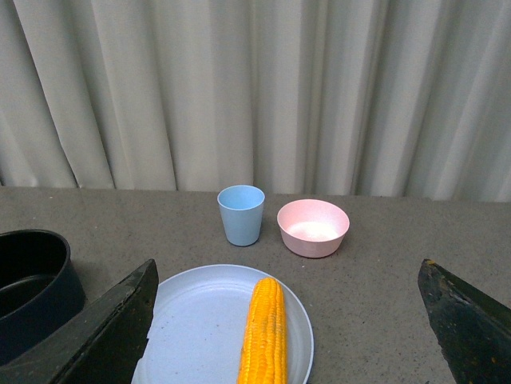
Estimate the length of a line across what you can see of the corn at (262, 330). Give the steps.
Real size ≈ 4.5 cm
Edges: (245, 330), (286, 330)
Apparent size = 286 - 245 = 41 px
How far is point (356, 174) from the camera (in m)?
0.707
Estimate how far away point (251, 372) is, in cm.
30.4
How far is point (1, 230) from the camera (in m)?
0.603
